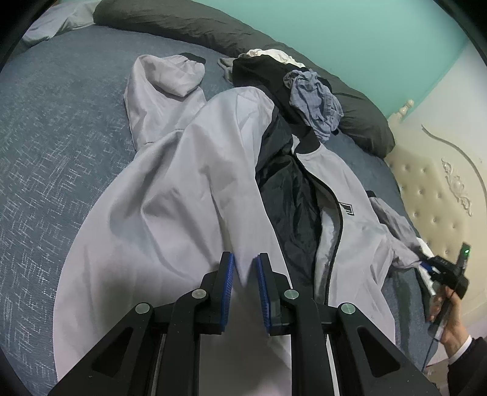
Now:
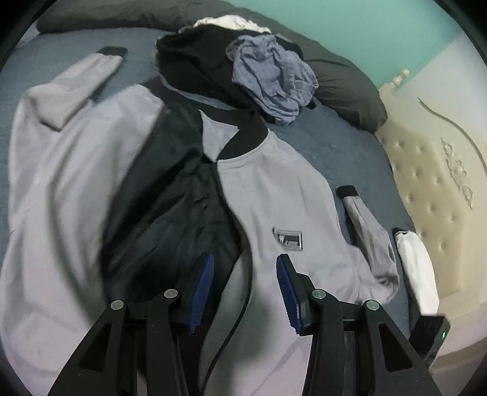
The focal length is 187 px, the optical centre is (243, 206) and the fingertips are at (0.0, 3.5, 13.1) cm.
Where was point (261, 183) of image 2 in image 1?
[322, 172]
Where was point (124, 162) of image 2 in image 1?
[262, 133]
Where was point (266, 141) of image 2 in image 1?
[321, 147]
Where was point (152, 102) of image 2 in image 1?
[268, 101]
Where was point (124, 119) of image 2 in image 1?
[261, 104]
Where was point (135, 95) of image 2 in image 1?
[258, 93]
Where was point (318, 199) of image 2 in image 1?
[358, 187]
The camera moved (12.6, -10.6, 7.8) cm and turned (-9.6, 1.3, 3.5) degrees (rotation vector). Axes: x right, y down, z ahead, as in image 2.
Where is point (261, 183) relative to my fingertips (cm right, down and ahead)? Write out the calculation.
In image 1: (322, 172)
Lens distortion: too large to triangulate
Estimated depth ≈ 26.8 cm
Right of the camera = (x - centre x) * depth / focal length = (261 - 243) * 26.8 / 187 = 2.6 cm
Down from the camera = (y - centre y) * depth / focal length = (183 - 206) * 26.8 / 187 = -3.3 cm
From the fingertips = (right, down, depth) - fingertips = (2.6, -3.3, 26.8) - (0.0, 3.5, 13.1) = (2.6, -6.8, 13.7) cm
Would closing now pinch that exact spot? no
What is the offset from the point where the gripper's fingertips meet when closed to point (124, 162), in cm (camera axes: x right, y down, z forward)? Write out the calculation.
In image 1: (262, 133)
Lens distortion: too large to triangulate
Estimated depth ≈ 14.2 cm
Right of the camera ≈ -10.8 cm
Down from the camera ≈ -4.0 cm
From the fingertips = (right, down, depth) - fingertips = (-10.8, -4.0, 14.2) - (0.0, 3.5, 13.1) = (-10.8, -7.5, 1.1) cm
Would closing now pinch that exact spot? no
